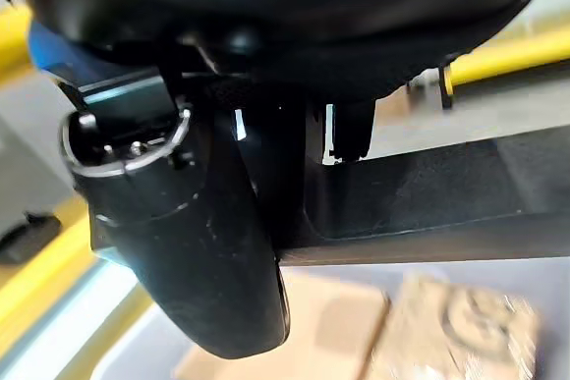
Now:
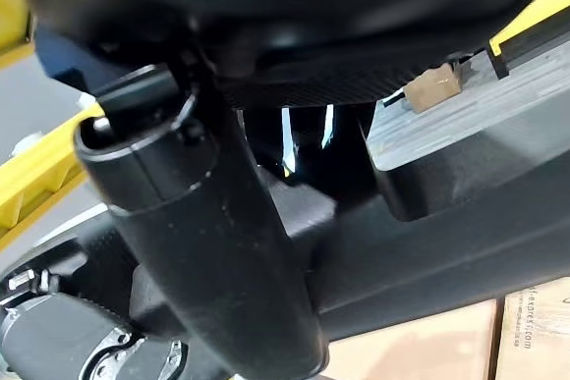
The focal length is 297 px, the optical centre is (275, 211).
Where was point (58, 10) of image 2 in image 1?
on the gripper
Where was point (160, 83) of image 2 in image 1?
on the gripper
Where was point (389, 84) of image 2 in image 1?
on the gripper
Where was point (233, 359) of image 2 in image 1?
on the gripper
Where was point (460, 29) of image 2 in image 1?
on the gripper
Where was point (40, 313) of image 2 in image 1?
out of view
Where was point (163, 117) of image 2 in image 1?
on the gripper
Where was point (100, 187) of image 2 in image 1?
on the gripper
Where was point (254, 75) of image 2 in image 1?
on the gripper
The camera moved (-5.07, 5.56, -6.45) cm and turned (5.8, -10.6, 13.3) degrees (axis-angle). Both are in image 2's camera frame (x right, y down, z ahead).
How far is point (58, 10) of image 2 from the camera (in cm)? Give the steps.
Match in image 1: it moves with the camera, so can't triangulate
Depth by eye ≈ 4.4 cm
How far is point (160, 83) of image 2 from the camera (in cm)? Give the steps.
Match in image 1: it moves with the camera, so can't triangulate
Depth by eye ≈ 5.0 cm
